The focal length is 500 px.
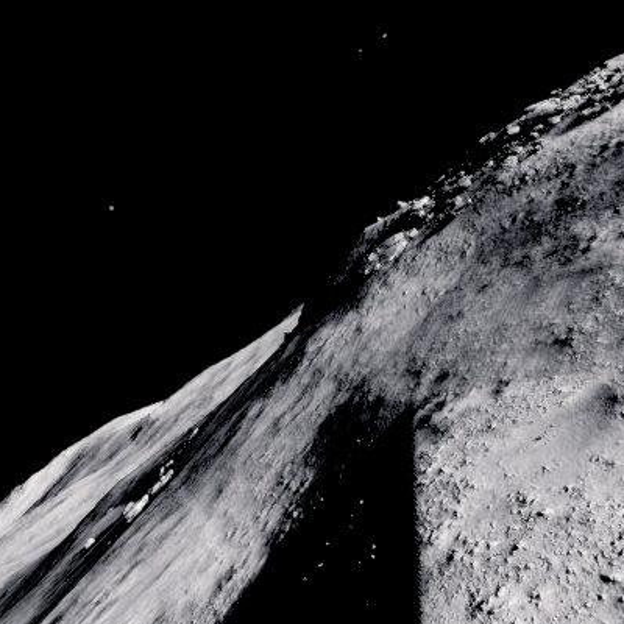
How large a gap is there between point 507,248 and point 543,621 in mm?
12595

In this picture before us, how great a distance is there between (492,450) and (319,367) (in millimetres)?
11975

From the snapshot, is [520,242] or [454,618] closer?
[454,618]

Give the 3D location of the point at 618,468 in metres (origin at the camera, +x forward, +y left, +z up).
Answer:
(3.34, -2.13, -1.08)

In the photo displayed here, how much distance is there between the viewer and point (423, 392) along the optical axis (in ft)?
30.4

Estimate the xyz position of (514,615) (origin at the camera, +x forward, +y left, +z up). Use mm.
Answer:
(2670, -1077, -1592)

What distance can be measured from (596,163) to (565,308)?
30.3 feet

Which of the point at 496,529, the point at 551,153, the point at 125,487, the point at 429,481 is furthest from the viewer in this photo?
the point at 125,487

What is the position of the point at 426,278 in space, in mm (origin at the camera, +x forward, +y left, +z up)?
(17154, -4071, 1210)

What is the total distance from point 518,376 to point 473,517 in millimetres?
3364

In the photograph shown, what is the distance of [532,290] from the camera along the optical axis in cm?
945

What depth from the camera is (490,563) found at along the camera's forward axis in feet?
10.5

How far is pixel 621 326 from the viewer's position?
5731 mm

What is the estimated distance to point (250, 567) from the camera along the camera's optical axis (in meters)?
9.12

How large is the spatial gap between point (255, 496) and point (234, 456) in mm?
3415

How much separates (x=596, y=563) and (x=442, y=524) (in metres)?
1.53

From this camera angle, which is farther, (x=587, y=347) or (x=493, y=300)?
(x=493, y=300)

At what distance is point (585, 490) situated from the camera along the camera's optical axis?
333 centimetres

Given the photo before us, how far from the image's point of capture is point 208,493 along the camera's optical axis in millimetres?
13362

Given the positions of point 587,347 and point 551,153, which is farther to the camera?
point 551,153

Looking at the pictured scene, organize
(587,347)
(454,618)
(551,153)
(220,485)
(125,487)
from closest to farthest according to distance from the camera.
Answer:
(454,618) < (587,347) < (220,485) < (551,153) < (125,487)

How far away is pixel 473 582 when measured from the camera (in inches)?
123

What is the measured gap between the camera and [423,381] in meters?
9.76
